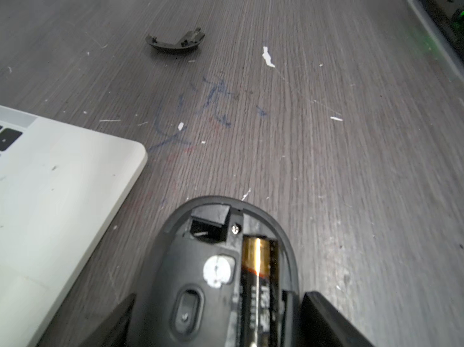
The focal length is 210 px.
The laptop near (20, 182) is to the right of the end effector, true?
No
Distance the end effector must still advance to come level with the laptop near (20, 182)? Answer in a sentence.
The along-axis distance from the fingertips to the laptop near (20, 182) works out to 2.1 in.
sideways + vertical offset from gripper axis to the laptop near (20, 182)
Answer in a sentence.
The alignment correction needed for the laptop near (20, 182) in the end effector's frame is 4.7 in to the left and 1.2 in up.
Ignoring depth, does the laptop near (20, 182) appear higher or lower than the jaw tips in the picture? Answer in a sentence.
In the picture, the laptop near (20, 182) appears higher than the jaw tips.
